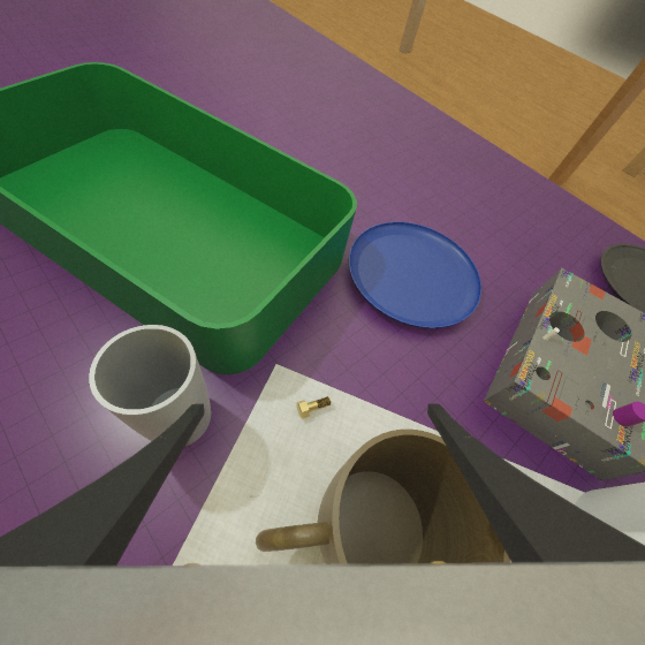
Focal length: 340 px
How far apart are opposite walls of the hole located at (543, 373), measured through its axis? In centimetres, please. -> 1.2 centimetres.
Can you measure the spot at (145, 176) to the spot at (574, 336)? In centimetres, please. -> 48.5 centimetres.
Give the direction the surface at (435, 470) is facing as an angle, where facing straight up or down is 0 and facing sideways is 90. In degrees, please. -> 88°.
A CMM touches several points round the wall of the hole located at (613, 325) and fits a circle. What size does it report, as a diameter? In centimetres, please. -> 3.4 centimetres.
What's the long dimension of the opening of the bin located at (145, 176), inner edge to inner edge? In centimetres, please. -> 34.7 centimetres.
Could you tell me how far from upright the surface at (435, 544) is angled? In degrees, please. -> 5°.
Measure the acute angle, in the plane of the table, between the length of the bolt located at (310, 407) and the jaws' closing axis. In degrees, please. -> 21°.
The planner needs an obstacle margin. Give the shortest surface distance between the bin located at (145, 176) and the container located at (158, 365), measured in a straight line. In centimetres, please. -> 1.6 centimetres.
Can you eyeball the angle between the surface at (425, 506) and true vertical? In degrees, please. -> 6°.
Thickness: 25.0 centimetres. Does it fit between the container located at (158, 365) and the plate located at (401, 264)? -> No.
